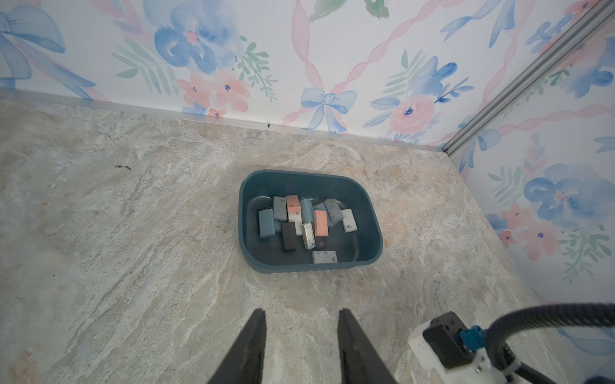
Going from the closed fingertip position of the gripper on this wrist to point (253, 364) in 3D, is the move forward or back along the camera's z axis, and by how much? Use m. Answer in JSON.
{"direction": "back", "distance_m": 0.022}

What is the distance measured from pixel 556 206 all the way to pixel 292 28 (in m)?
0.732

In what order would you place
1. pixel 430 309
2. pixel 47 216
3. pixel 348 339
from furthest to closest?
pixel 430 309 > pixel 47 216 > pixel 348 339

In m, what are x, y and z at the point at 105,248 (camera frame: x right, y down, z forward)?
(-0.277, 0.070, 0.302)

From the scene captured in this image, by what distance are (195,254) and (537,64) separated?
2.901ft

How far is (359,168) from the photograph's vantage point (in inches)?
21.92

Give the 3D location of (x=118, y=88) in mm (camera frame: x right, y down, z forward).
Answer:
(-366, -199, 427)

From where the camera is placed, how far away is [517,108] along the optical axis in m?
0.607

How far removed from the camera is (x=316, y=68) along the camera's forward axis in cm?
47.3

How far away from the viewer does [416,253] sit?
472mm

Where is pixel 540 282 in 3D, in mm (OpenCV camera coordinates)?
(613, 212, 556)

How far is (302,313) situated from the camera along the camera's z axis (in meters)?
0.338

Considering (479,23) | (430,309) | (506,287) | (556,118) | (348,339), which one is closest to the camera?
(348,339)

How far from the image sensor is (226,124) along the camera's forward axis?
0.492 m

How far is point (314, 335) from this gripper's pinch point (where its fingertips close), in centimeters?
27.7

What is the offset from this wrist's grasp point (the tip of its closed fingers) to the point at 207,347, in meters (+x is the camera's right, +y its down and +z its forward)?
(-0.126, 0.136, 0.187)

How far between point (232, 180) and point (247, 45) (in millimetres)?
244

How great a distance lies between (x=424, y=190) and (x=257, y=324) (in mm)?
620

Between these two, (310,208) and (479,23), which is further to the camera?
(479,23)

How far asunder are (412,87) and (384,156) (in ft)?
0.575

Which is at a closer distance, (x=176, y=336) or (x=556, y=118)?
(x=176, y=336)

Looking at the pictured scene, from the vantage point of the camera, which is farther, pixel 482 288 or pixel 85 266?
pixel 482 288

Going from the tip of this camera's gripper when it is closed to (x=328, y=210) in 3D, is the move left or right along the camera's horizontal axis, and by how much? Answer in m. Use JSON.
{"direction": "right", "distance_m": 0.048}

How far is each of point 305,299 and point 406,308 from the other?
0.196 m

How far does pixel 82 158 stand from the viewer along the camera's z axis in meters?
0.354

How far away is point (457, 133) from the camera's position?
2.390ft

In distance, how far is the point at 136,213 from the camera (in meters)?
0.337
